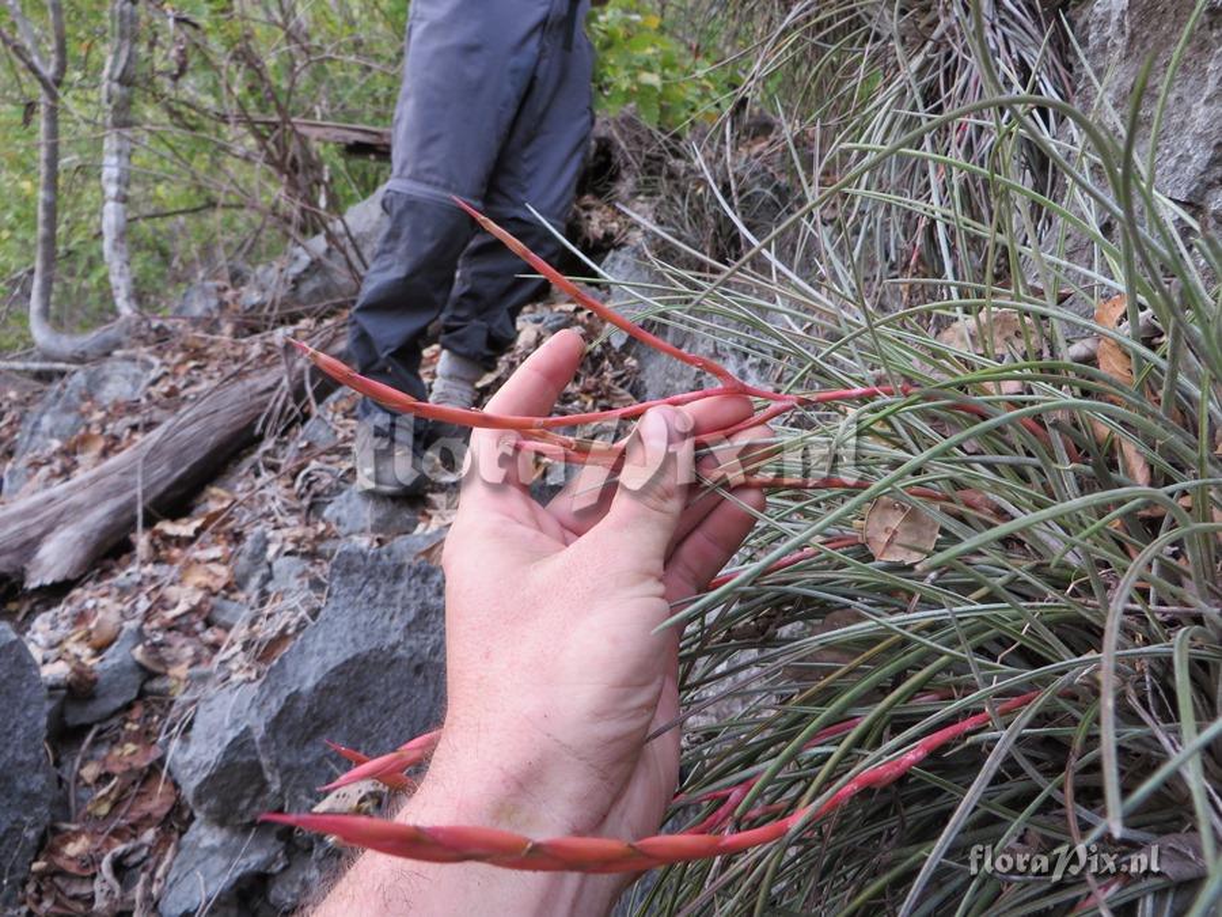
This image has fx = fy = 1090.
Is the red flower spike at column 613, row 849 nearer the camera than the grey rock at column 353, row 670, or is it the reverse? Return JSON.

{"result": "red flower spike"}

How wide does the hand have to open to take the red flower spike at column 613, row 849, in centimetres? Return JSON.

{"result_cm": 1.1}

Judging from the image, how far is the red flower spike at column 613, row 849 from the grey rock at column 353, row 670, in centimetres? Return JSON.

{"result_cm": 68.0}

